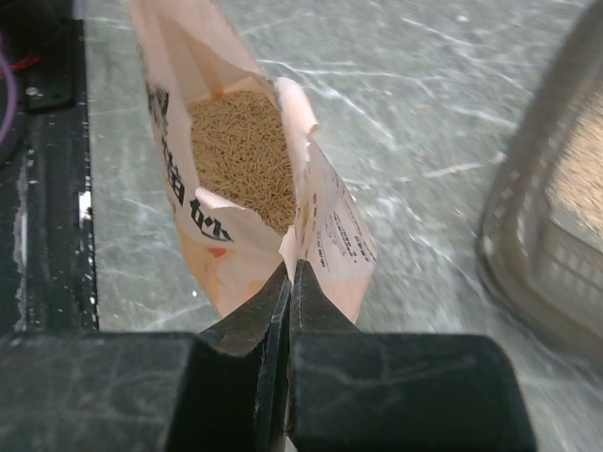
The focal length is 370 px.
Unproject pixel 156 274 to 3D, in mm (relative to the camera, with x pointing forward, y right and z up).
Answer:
(348, -143, -47)

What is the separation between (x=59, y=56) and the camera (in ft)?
1.338

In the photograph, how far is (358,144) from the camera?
383 mm

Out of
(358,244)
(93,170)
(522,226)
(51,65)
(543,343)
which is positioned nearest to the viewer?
(358,244)

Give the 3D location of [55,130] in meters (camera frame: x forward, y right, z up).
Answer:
(0.390, -0.269, 0.100)

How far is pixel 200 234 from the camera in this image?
7.28 inches

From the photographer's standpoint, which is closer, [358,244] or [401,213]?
[358,244]

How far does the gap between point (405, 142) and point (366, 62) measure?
0.106m

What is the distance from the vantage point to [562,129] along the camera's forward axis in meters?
0.286

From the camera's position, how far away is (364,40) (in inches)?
16.49

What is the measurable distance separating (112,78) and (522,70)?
45.6 cm

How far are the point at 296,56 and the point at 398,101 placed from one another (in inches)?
4.89

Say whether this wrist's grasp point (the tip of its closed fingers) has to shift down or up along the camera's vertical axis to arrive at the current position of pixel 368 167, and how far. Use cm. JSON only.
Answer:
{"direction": "up", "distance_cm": 7.6}

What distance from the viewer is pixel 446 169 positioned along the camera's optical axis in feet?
1.228

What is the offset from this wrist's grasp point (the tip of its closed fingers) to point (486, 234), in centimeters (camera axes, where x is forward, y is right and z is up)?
(14.0, 14.5, 1.0)

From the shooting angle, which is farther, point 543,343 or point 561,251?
point 543,343

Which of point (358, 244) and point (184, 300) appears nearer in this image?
point (358, 244)

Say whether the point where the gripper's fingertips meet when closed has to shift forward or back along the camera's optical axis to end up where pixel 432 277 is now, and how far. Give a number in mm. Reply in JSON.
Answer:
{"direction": "forward", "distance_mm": 196}

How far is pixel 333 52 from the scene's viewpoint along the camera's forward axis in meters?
0.415

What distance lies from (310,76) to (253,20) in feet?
0.338

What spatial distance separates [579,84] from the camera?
0.970 feet

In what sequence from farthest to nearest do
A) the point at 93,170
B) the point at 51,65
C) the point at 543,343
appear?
the point at 51,65 → the point at 93,170 → the point at 543,343

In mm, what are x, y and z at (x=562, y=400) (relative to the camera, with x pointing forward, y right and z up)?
(315, 218, -152)

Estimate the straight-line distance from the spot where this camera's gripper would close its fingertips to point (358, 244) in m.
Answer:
0.051

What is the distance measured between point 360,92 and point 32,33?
35.8 cm

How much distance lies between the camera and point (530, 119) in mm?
320

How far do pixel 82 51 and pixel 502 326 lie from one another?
529 mm
